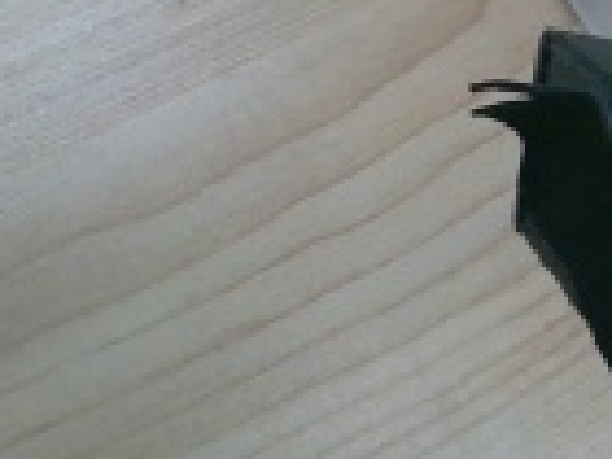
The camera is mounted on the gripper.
viewer distance to the spot at pixel (x=321, y=404):
18 cm
depth at the spot at pixel (x=185, y=120):
19 cm
Euclidean distance the spot at pixel (x=334, y=286) to the spot at pixel (x=59, y=45):
7 cm
the spot at pixel (x=334, y=286) distance to camera:
19 cm
